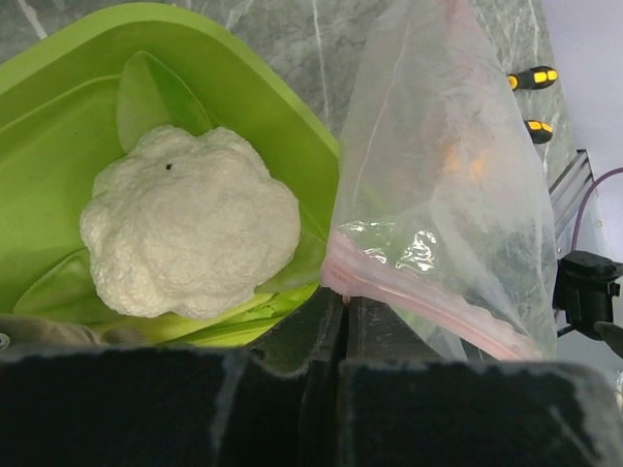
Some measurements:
**Question:** Does a 5.6 centimetres opening suffice to grasp the cauliflower at 192,219 across its width? Return a boolean.
**Answer:** false

**Question:** Give an estimate of the distance between the cauliflower at 192,219 and the lime-green tray at 25,125. I need it in cm.
**Answer:** 10.0 centimetres

